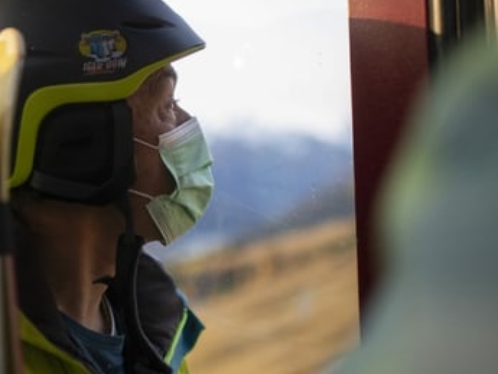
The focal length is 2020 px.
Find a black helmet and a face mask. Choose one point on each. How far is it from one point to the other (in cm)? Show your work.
Black helmet: at (77, 74), depth ≈ 206.5 cm
Face mask: at (186, 178), depth ≈ 212.5 cm
Offset across the image ≈ 15.7 cm
Depth offset = 212.5 - 206.5 = 6.0 cm
Total distance = sqrt(offset across the image^2 + depth offset^2) = sqrt(15.7^2 + 6.0^2) = 16.8 cm
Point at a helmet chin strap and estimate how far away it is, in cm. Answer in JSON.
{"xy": [129, 301], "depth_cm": 211.9}
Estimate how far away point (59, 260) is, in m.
2.088
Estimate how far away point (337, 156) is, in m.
2.108
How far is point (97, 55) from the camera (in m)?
2.082
